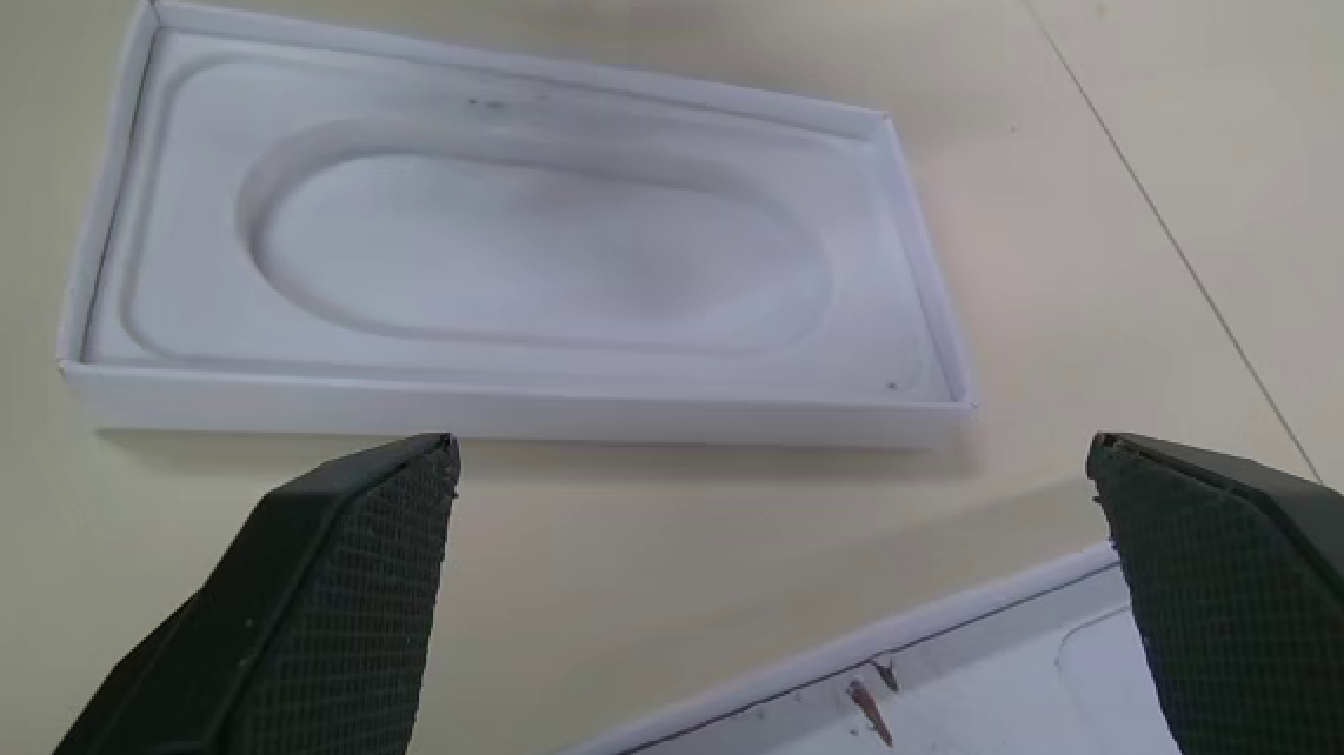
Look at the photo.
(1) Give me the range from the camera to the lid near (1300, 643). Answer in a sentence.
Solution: The camera is 6.8 cm from the lid near (1300, 643).
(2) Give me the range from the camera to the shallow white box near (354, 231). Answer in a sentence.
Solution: The camera is 20.1 cm from the shallow white box near (354, 231).
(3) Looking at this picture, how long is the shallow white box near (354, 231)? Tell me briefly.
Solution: Maybe 18.9 cm.
